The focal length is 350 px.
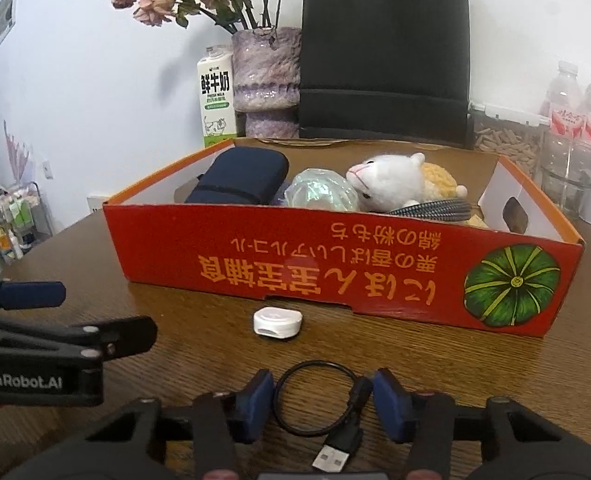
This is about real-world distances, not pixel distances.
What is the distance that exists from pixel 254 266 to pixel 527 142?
404mm

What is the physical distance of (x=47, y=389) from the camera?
0.082 meters

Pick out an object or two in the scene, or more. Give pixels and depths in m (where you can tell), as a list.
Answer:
- small white case (277, 321): 0.189 m
- red cardboard box (347, 272): 0.197 m
- white plush toy (391, 179): 0.257 m
- crinkly clear bag (321, 190)
- black USB cable (319, 406)
- dark blue pouch (240, 179): 0.289 m

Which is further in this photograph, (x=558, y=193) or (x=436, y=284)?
(x=558, y=193)

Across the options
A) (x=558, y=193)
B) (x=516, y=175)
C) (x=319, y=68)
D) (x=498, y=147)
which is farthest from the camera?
(x=319, y=68)

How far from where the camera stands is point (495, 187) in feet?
1.052

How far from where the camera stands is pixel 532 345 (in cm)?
17.1

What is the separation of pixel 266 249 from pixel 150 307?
0.336 feet

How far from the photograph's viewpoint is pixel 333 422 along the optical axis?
143 mm

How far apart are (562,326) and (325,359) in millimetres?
169

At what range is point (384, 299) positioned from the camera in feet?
0.655

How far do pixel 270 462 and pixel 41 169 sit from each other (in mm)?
1775

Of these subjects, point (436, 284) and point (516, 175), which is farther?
point (516, 175)

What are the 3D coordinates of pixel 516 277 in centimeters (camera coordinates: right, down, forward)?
(12.2, 1.7, 16.3)

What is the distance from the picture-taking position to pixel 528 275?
0.526ft

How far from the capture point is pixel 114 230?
0.244 meters

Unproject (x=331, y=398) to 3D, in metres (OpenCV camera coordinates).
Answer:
(0.017, 0.077, 0.156)

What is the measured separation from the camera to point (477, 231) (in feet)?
0.524
